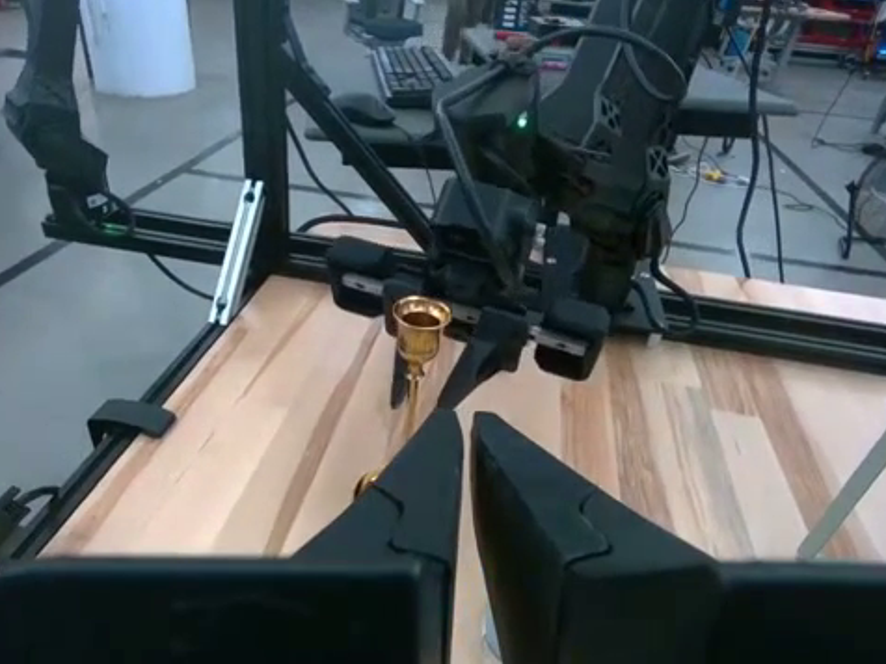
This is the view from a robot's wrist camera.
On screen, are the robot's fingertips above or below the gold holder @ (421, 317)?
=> below
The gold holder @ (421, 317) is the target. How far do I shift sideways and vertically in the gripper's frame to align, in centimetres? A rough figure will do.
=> 1 centimeter left, 5 centimeters down
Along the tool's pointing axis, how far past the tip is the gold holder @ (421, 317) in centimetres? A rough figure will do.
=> 22 centimeters
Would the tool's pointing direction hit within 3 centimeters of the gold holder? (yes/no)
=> no
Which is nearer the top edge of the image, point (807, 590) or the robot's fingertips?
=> the robot's fingertips
